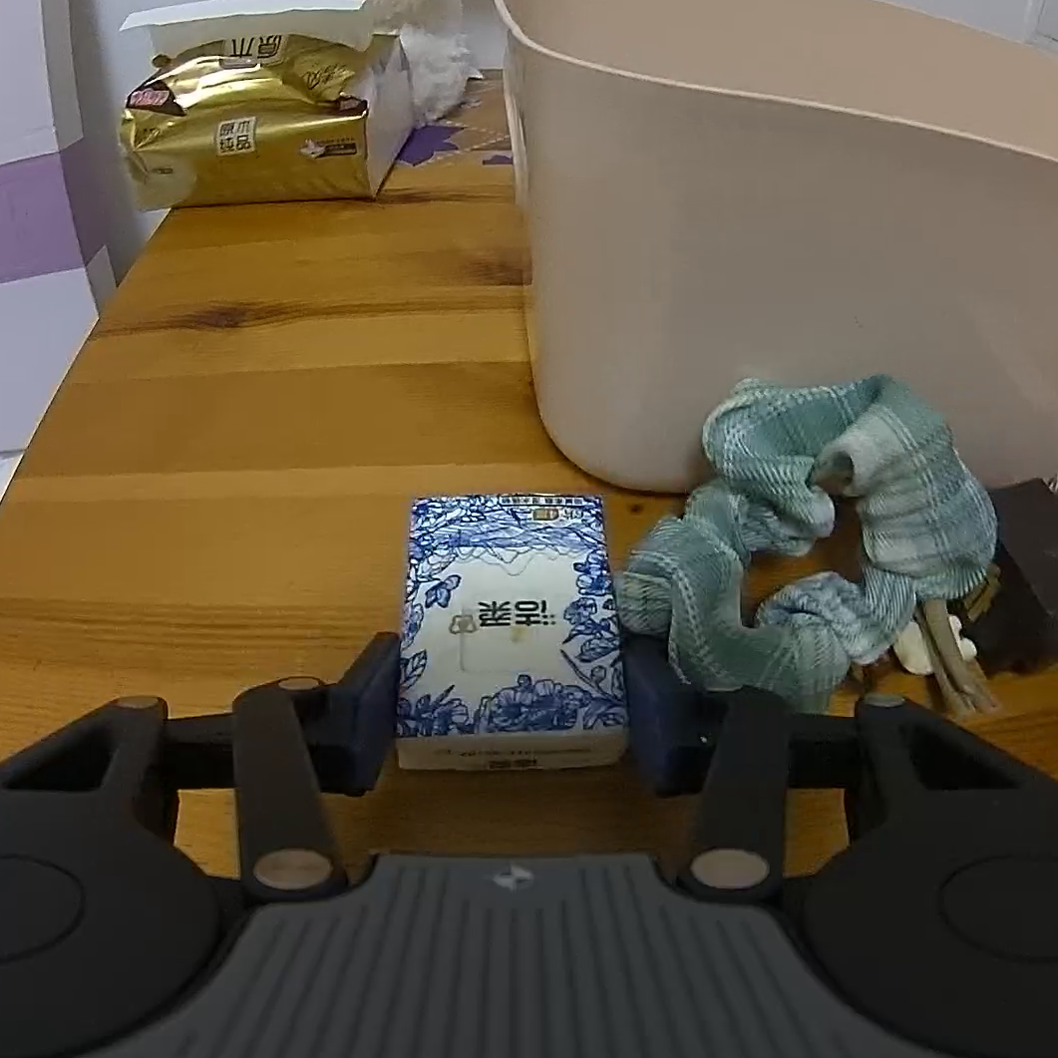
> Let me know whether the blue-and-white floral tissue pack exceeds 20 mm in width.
Yes.
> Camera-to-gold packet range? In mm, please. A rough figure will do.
321
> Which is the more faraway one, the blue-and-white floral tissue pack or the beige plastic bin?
blue-and-white floral tissue pack
